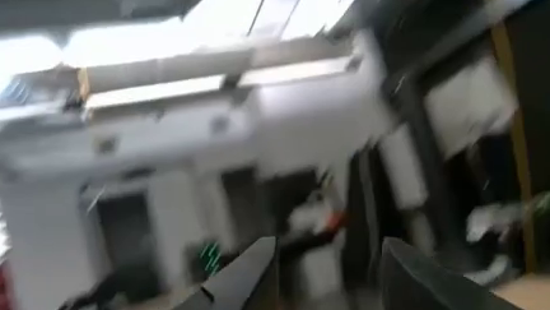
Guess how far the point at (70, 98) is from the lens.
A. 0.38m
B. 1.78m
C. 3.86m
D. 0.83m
C. 3.86m
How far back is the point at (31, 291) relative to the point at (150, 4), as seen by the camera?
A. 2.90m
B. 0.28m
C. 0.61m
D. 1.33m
C. 0.61m
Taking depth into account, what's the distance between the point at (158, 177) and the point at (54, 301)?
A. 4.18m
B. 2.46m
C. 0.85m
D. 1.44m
D. 1.44m
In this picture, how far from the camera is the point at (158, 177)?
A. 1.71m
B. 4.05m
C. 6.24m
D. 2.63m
B. 4.05m
